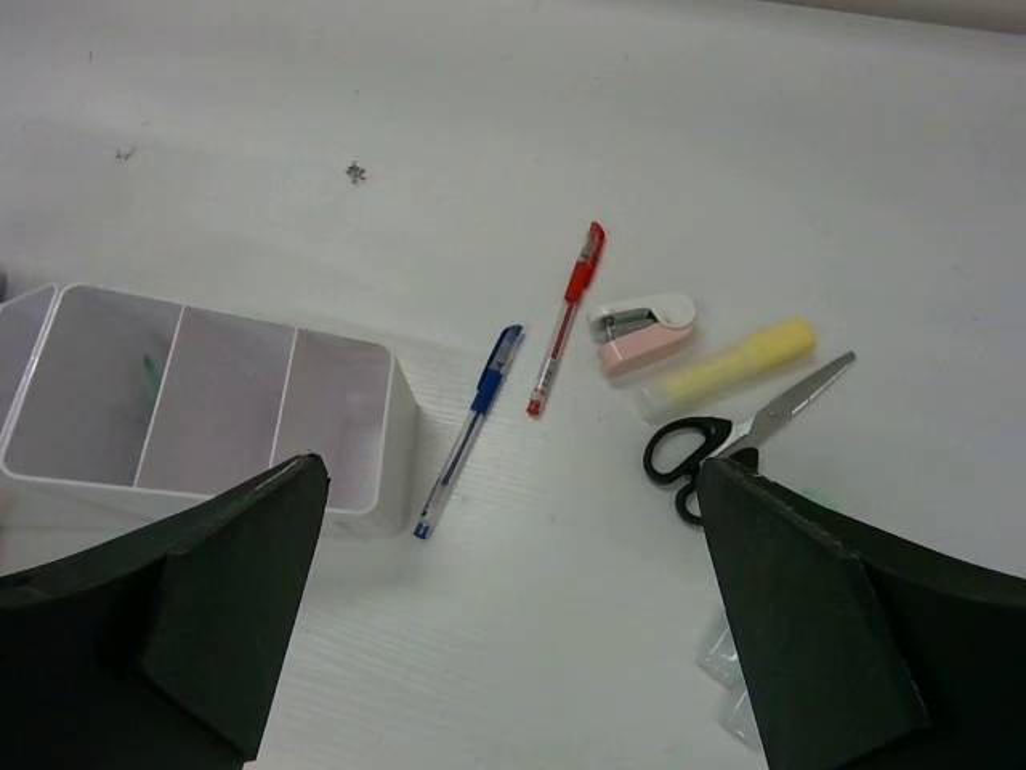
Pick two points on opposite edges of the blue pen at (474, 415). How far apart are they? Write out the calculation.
True span ≈ 14.7 cm
Edges: (419, 538), (515, 326)
Apparent span = √((515 − 419)² + (538 − 326)²) = 233 px
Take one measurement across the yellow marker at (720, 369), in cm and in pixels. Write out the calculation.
True span ≈ 11.8 cm
Edges: (638, 409), (811, 327)
Apparent span = √((811 − 638)² + (409 − 327)²) = 191 px
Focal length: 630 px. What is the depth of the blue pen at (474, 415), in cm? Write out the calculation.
Depth = focal length × true span ÷ apparent span = 630 × 14.7 ÷ 233 = 39.7 cm
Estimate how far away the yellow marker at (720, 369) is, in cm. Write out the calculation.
Depth = focal length × true span ÷ apparent span = 630 × 11.8 ÷ 191 = 38.9 cm
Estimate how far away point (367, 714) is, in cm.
33.4
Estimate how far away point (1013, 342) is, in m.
0.39
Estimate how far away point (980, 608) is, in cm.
5.9
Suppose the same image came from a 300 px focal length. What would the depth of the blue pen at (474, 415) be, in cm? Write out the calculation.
Depth = focal length × true span ÷ apparent span = 300 × 14.7 ÷ 233 = 18.9 cm
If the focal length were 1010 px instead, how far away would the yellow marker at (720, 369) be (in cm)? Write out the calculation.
Depth = focal length × true span ÷ apparent span = 1010 × 11.8 ÷ 191 = 62.4 cm
